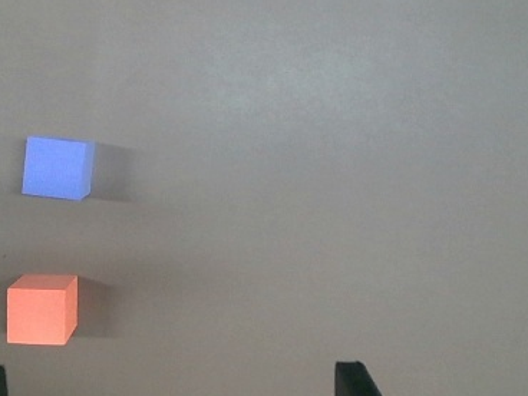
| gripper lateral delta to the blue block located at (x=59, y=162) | Left: 13.6 cm |
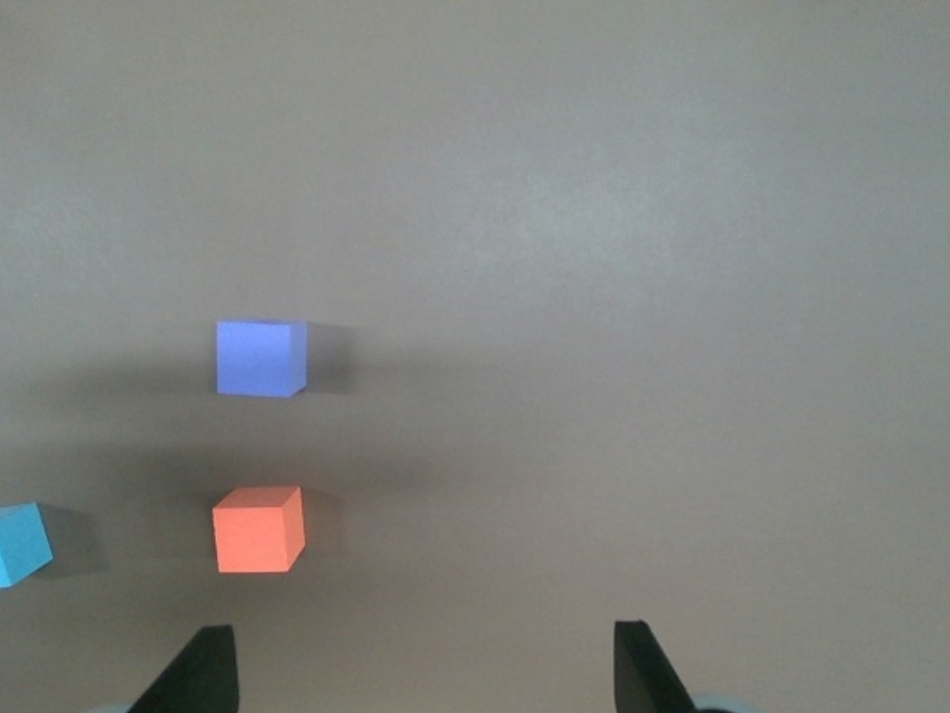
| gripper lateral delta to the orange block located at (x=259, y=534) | Left: 16.8 cm |
